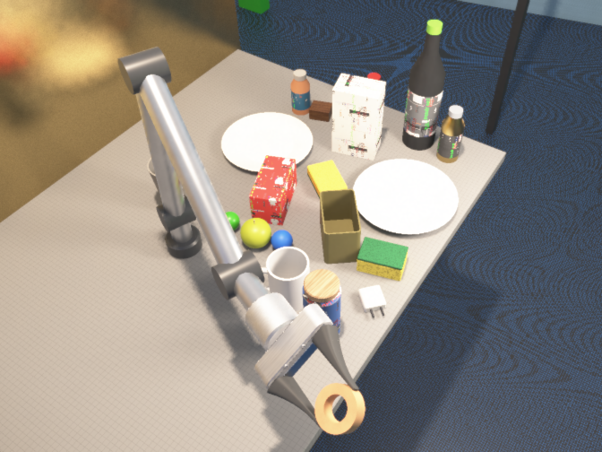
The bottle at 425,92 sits 1.27 m from the camera.
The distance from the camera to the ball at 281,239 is 1.17 m.
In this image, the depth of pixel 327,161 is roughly 1.33 m.
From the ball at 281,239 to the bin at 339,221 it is 0.14 m.
